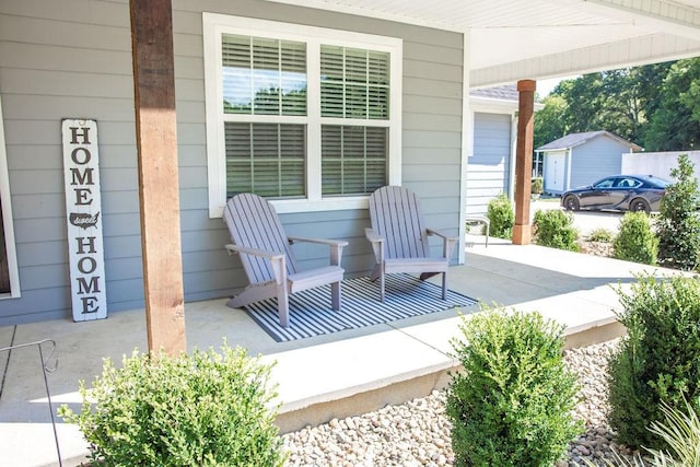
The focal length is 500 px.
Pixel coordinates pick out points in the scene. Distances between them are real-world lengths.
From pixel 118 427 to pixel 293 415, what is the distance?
3.88ft

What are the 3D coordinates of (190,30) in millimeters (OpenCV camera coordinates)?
(-1280, -1637, 3990)

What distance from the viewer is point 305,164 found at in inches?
185

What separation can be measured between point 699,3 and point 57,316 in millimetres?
6044

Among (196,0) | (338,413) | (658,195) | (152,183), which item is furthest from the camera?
(658,195)

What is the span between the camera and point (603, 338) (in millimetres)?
3807

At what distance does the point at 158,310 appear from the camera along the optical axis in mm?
2178

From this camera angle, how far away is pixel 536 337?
6.59 ft

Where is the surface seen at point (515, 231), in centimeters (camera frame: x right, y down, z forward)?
(247, -3, 739)

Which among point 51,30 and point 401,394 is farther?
point 51,30

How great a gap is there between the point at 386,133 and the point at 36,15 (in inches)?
122

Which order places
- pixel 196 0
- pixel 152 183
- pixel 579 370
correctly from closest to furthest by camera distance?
pixel 152 183 < pixel 579 370 < pixel 196 0

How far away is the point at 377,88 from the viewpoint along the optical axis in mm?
4996

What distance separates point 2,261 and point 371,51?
3659 millimetres

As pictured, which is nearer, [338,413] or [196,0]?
[338,413]

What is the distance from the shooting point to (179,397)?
1.50 m

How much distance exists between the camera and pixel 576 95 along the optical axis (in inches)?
1481

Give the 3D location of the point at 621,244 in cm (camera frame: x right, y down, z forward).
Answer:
(382, 15, 697)

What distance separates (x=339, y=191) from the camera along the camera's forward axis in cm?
495

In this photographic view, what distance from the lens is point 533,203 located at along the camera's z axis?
63.3 feet

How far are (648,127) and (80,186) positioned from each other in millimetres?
33687

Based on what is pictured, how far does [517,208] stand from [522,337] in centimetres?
571

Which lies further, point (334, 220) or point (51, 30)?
point (334, 220)
